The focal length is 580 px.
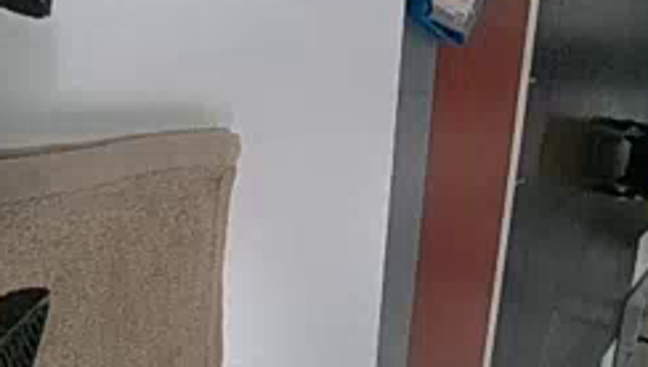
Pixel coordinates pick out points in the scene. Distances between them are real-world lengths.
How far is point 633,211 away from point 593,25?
2.730 meters

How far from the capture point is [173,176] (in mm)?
266

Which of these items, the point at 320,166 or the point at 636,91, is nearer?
the point at 320,166

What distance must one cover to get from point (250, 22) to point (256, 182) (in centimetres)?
8.8

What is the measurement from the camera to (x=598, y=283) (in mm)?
5133

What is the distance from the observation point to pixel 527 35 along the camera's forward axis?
2.802 meters

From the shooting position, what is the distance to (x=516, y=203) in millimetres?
3159

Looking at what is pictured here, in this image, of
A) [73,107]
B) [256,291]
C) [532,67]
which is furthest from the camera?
[532,67]

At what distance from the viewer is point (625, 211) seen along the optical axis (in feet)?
17.775

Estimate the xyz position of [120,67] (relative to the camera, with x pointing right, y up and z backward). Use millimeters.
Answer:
(-89, 51, -243)

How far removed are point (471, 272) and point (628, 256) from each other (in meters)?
3.886

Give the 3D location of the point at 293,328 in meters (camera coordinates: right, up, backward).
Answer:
(-0.021, -0.094, -0.381)

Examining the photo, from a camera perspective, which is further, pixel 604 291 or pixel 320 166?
pixel 604 291

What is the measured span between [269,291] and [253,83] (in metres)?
0.128

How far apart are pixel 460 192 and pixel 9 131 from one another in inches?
96.66

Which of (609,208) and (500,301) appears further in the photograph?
(609,208)

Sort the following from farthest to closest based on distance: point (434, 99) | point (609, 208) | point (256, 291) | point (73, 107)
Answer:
1. point (609, 208)
2. point (434, 99)
3. point (256, 291)
4. point (73, 107)

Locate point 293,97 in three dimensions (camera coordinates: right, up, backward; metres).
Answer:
(-0.018, 0.050, -0.331)

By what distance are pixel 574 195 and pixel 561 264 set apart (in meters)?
0.479

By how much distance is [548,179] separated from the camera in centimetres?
351.3

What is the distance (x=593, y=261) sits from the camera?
4812 millimetres

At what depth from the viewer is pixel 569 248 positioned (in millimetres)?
4173

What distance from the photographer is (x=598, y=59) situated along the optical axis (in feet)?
12.667
